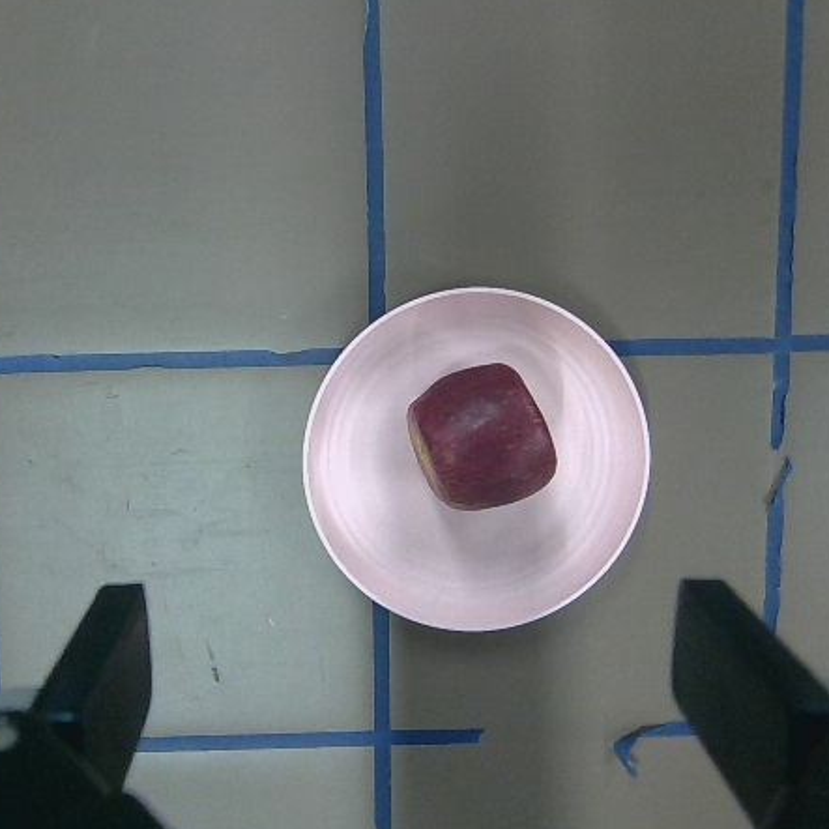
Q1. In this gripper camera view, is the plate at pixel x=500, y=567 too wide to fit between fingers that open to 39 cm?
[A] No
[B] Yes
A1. [A]

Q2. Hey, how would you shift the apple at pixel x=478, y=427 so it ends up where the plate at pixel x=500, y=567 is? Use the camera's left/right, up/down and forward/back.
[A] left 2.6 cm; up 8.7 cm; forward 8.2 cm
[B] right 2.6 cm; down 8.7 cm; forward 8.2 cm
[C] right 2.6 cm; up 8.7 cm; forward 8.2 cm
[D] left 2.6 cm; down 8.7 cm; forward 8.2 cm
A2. [B]

